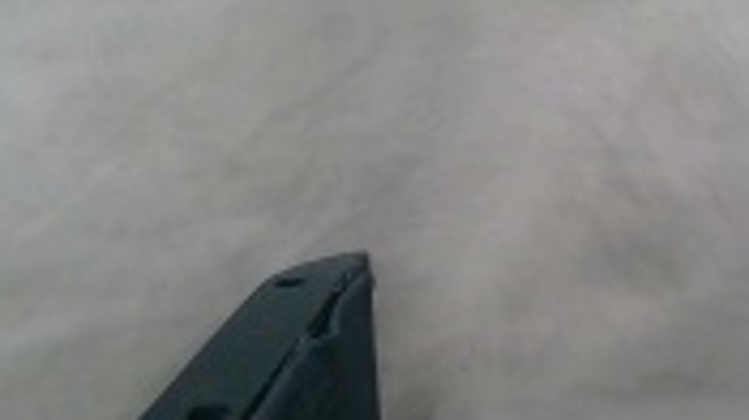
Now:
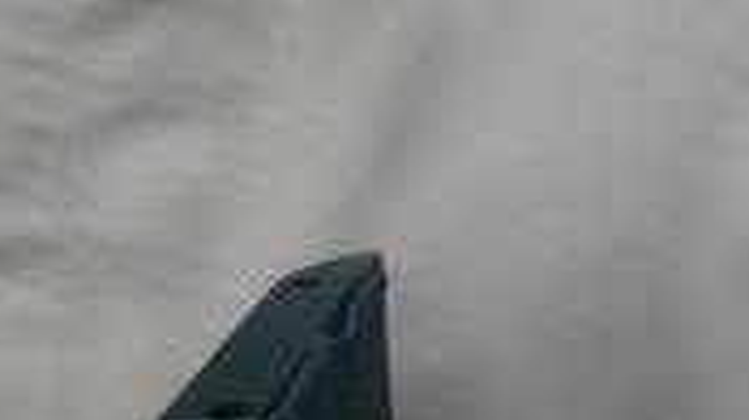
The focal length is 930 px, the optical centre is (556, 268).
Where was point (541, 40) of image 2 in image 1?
out of view
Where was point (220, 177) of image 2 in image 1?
[98, 172]
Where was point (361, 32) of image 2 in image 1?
out of view
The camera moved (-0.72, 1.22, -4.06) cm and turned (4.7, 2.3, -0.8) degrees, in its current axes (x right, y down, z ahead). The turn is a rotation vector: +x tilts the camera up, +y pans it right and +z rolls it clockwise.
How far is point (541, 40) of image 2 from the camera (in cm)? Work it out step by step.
In image 1: out of view, so can't triangulate
Depth: about 18.2 cm
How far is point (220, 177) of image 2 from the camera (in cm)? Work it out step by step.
In image 1: (98, 172)
Lens distortion: small
Corrected for the turn = (98, 172) rotated by (-4.7, -2.3, 0.8) degrees = (54, 241)
Parallax in x = 54 - 220 = -166 px
Pixels from centre = 54 - 556 = -502 px
Depth = (focal length * move right - pixels from centre * move ahead) / parallax = (930 * (-0.72) - (-502) * (-4.06)) / (-166) = (-669.6 - 2038.12) / (-166) = -2707.72 / (-166) = 16.3 cm
